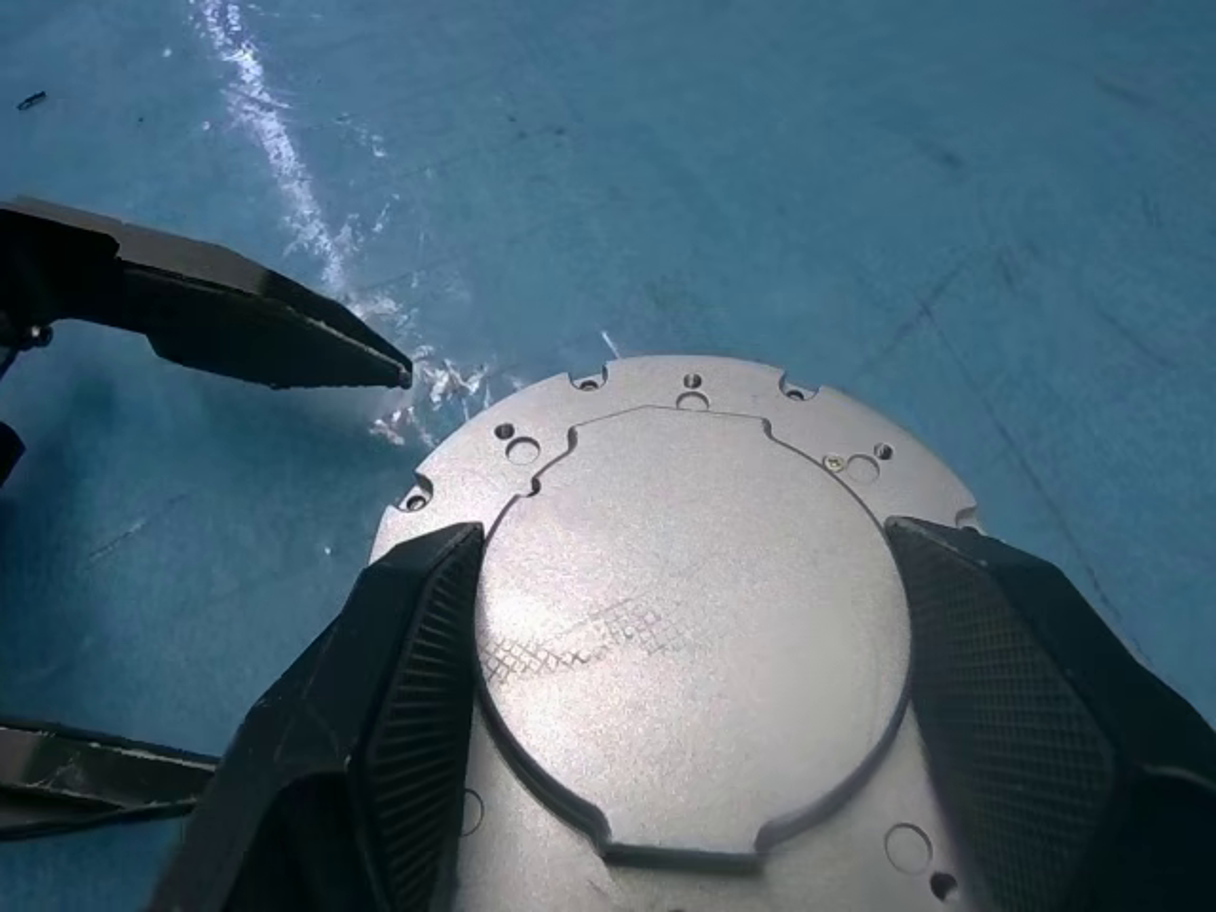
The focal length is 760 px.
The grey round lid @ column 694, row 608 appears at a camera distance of 9.6 cm.
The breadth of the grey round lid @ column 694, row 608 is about 7.4 cm.
